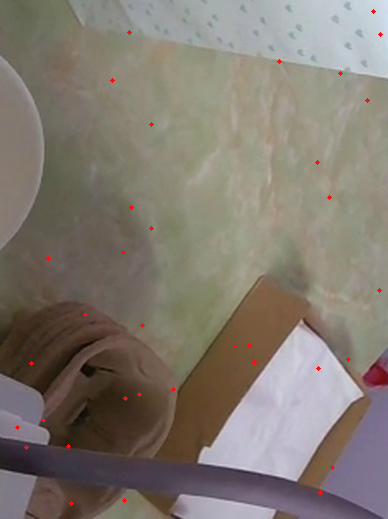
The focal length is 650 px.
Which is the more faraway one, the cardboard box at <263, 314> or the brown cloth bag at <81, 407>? It would be the cardboard box.
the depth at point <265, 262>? Point <265, 262> sits about 57.2 cm away.
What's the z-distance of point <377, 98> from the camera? 61.0 cm or so.
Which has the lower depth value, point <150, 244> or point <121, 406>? Point <121, 406> is closer to the camera.
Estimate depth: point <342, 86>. 56.6 cm from the camera.
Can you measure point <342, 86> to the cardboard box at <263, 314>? Around 21.1 cm.
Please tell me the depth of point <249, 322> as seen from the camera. Depth: 54.9 cm.
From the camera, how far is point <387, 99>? 62.3 cm or so.
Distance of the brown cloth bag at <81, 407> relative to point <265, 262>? They're about 23.1 cm apart.
